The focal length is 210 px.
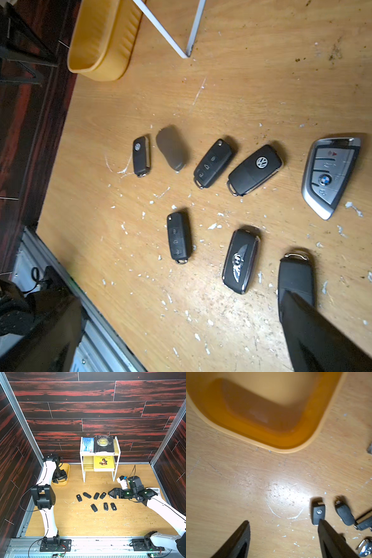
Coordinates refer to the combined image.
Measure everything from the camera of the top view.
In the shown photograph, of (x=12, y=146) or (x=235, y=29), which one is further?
(x=12, y=146)

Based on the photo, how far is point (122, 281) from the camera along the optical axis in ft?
1.245

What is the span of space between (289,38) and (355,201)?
19.8cm

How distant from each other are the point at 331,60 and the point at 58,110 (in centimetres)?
70.4

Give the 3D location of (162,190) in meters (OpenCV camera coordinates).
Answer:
(-0.041, 0.007, 0.356)

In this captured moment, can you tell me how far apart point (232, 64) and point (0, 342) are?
0.916 m

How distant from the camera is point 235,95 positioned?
30.2cm

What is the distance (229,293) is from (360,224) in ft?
0.513

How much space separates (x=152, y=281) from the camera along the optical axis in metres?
0.342

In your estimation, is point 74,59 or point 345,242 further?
point 74,59

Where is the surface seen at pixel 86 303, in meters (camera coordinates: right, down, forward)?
(-0.205, 0.226, 0.429)

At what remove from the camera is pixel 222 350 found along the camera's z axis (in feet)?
0.875

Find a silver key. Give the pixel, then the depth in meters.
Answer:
(328, 175), 0.218 meters

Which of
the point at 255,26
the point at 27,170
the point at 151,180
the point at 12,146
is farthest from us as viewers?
the point at 27,170

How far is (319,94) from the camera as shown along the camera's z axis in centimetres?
24.4

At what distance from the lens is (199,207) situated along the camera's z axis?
0.311 metres

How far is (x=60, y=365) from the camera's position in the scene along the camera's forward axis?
8.0cm

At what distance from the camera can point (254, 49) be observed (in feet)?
0.969
